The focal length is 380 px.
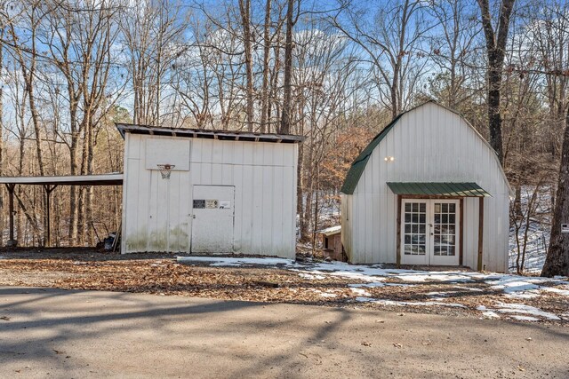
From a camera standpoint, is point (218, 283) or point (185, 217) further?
point (185, 217)

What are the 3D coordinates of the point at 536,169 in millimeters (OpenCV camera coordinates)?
(11097, -900, 16875)

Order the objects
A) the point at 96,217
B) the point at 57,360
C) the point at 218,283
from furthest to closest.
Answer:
the point at 96,217 > the point at 218,283 > the point at 57,360

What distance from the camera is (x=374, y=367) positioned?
11.8ft

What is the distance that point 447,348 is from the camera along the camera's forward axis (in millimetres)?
4109

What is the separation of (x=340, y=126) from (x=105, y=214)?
16305 millimetres

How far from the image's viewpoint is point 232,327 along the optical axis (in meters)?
4.57

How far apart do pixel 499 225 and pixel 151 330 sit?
33.7 feet

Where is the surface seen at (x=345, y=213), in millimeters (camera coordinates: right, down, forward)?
(2085, 822, 13125)

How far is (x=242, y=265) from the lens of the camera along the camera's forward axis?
8.72m

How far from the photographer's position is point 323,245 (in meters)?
16.0

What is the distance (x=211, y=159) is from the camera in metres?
10.3

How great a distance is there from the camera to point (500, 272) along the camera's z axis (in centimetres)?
1101

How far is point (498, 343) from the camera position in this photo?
4.27 m

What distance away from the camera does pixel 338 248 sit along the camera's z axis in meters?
14.3

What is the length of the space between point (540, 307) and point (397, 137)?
6.27m

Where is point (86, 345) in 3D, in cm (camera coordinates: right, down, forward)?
(-198, 156, 383)

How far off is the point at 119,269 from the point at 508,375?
698cm

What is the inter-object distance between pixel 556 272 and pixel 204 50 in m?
16.8

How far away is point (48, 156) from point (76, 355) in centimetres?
2635

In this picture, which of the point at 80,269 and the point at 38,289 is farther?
the point at 80,269

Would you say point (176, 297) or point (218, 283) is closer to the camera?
point (176, 297)

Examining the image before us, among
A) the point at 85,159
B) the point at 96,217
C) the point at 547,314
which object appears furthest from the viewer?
the point at 96,217
